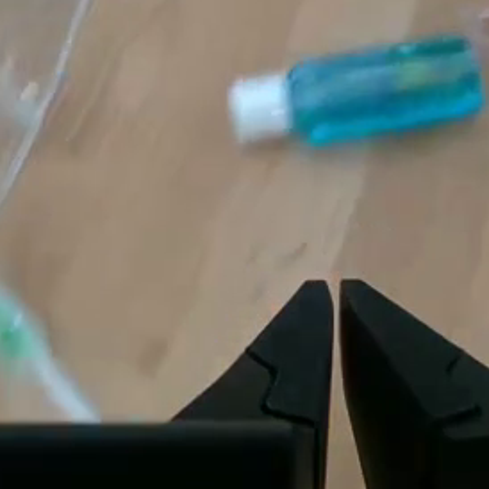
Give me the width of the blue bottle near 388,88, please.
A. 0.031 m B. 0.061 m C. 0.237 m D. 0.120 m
A.
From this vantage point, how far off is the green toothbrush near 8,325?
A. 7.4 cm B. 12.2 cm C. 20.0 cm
C.
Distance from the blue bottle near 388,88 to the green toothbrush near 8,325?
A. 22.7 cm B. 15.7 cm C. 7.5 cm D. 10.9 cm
B.
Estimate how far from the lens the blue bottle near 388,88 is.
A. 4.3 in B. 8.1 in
B.
